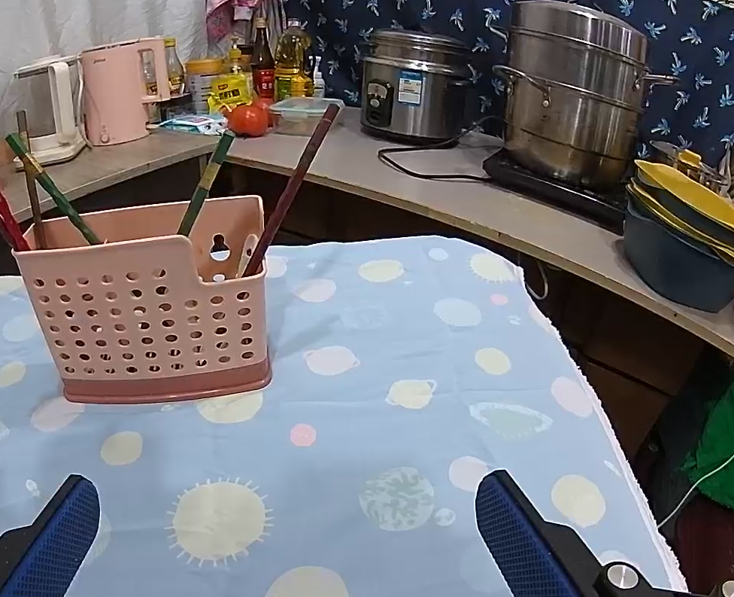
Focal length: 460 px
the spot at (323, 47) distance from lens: 53.1 inches
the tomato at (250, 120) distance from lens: 38.3 inches
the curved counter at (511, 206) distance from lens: 29.6 inches
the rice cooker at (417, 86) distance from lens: 36.7 inches
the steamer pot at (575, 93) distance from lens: 26.7 inches
